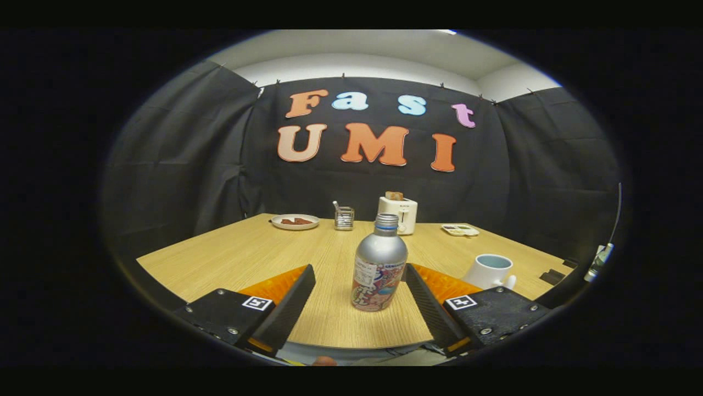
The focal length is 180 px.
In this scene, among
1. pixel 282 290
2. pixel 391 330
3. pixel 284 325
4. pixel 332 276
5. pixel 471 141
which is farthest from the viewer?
pixel 471 141

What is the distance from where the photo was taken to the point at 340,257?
0.429 metres

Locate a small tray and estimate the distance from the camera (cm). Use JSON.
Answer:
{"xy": [460, 230], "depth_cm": 69.2}

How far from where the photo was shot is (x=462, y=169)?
0.858m

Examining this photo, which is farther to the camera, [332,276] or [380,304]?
[332,276]

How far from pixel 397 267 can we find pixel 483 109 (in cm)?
128.5

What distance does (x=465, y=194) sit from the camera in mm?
874

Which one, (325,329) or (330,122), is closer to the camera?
(325,329)

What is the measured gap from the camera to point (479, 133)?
818mm

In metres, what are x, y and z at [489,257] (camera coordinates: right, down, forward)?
(0.254, 0.113, 0.257)

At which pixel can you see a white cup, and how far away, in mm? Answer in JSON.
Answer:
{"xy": [490, 270], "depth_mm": 198}

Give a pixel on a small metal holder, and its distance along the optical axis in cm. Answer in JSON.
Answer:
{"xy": [344, 218], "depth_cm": 68.0}

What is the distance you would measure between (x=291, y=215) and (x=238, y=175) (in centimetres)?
46.3

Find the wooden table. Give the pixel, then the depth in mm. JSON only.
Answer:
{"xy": [230, 258], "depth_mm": 326}

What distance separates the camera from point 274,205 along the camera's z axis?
93.7 cm

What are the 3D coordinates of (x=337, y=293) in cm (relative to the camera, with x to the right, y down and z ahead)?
(-3.0, 17.0, 26.6)

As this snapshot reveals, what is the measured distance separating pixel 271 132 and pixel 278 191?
0.396 m

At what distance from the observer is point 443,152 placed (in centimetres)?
85.7

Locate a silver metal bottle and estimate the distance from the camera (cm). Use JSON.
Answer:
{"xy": [379, 264], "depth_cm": 18.5}

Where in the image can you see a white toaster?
(401, 212)

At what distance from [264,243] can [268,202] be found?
21.44 inches

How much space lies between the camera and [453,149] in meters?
0.849

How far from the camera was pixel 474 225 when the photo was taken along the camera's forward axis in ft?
2.886
